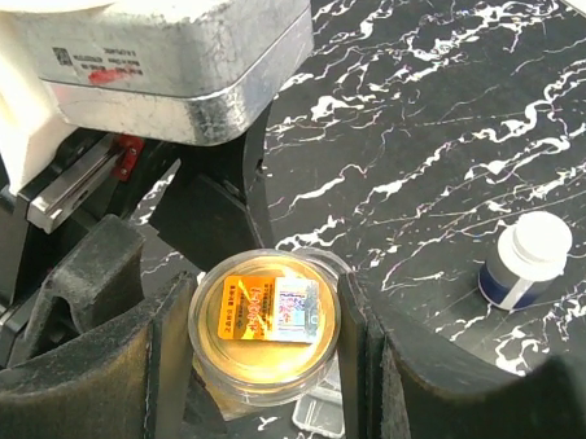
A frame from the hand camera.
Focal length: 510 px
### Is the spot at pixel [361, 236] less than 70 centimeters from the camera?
yes

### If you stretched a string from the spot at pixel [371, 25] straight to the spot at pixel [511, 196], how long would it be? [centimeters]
28.2 centimeters

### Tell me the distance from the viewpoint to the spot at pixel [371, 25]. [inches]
24.6 inches

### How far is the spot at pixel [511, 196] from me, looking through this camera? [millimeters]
485 millimeters

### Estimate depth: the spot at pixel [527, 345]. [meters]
0.408 meters

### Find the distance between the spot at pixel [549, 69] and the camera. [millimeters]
572 millimeters

